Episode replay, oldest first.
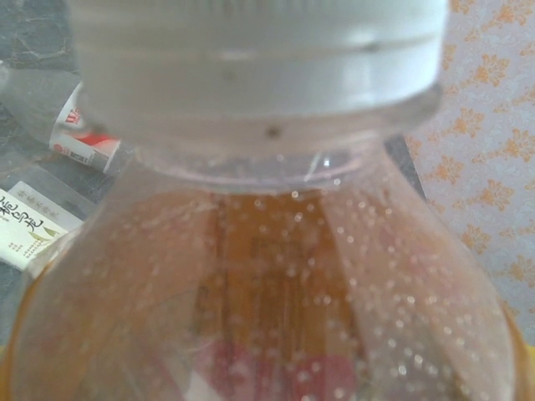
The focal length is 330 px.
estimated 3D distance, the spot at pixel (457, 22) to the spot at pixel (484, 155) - 246 millimeters.
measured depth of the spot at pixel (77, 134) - 263 millimeters.
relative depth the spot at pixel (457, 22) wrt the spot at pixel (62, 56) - 268 millimeters.
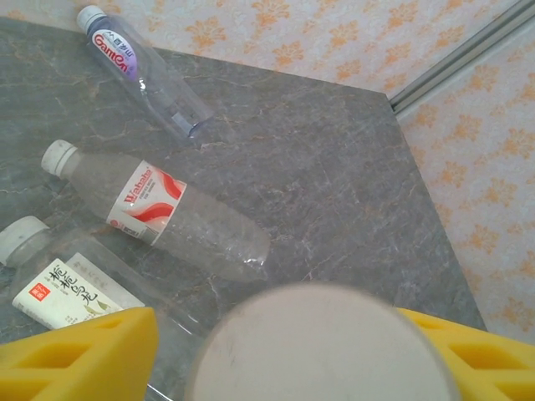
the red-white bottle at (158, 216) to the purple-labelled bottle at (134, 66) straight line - 177 millimeters.
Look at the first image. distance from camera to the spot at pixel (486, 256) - 611 millimeters.
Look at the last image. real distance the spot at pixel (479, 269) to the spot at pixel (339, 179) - 359 millimeters.
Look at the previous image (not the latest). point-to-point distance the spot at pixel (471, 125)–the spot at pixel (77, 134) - 638 millimeters.
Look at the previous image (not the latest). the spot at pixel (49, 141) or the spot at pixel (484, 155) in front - The spot at pixel (49, 141).
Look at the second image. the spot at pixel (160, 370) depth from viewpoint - 301 millimeters.
